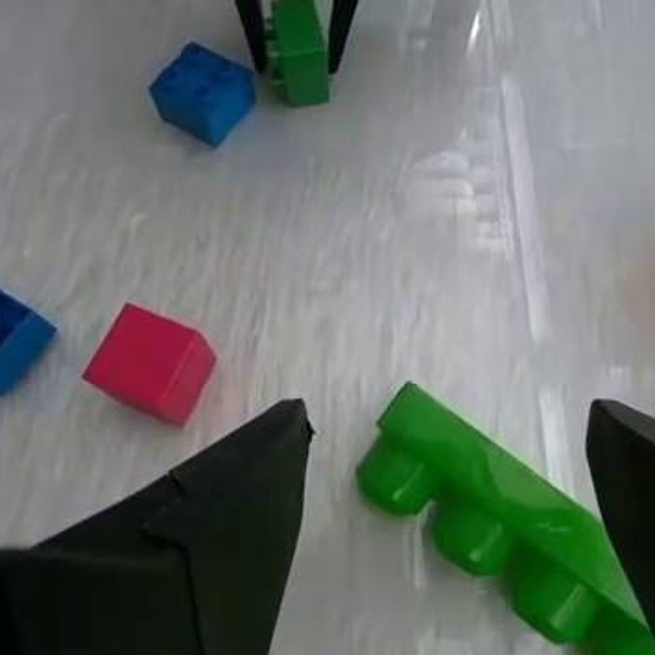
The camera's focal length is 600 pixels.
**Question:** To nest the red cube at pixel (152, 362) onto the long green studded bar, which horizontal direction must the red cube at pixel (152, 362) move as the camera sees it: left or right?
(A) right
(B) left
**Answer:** A

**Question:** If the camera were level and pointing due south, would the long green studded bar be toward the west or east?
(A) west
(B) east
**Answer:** A

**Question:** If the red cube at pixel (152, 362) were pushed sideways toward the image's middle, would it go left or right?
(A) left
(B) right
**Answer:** B

